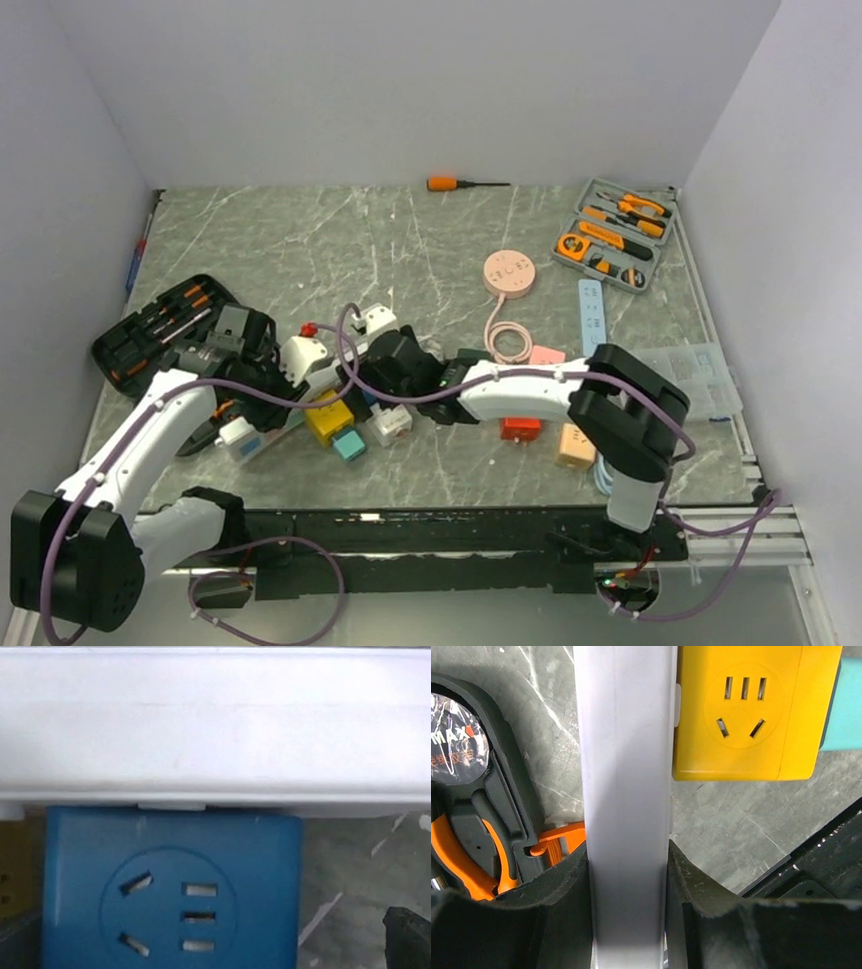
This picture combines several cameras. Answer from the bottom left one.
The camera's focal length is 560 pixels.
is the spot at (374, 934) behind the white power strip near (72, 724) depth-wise yes
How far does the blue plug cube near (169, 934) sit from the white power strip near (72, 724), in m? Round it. 0.05 metres
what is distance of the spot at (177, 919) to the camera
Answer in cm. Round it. 12 centimetres
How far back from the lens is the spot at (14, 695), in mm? 114 millimetres
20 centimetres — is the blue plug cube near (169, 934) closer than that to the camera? yes
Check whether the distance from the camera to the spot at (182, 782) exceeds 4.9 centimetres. yes
